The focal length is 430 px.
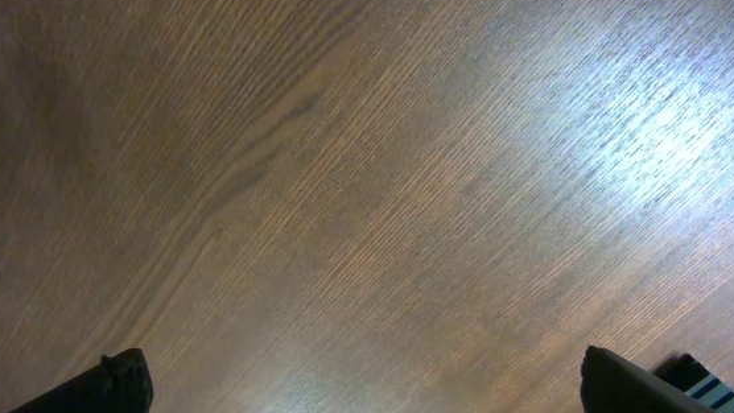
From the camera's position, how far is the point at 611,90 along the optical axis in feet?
0.788

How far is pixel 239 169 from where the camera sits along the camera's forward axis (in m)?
0.243

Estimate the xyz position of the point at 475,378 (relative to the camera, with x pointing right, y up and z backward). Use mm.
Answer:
(79, -125, -309)

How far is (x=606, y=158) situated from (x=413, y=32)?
5.35 inches

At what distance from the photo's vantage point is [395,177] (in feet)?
0.822

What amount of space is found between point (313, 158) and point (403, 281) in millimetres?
98

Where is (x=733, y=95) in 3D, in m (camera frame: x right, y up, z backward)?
(0.206, 0.062, -0.245)

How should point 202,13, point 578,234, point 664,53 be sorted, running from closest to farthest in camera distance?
point 202,13 < point 664,53 < point 578,234

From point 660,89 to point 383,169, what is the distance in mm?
160

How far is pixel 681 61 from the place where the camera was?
23.7cm

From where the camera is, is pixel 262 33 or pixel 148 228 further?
pixel 148 228

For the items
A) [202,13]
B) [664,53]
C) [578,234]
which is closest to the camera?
[202,13]

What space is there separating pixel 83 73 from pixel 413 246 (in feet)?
0.677

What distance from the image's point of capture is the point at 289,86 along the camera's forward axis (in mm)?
229

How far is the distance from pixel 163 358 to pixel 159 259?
7.7 centimetres

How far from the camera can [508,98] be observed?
23.8 centimetres

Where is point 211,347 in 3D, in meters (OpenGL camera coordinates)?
(-0.106, -0.096, -0.287)

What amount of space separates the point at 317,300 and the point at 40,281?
0.175 metres

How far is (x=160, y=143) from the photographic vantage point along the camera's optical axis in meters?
0.236

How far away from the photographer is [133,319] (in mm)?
275

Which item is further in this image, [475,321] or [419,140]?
[475,321]

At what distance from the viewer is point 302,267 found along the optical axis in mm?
268
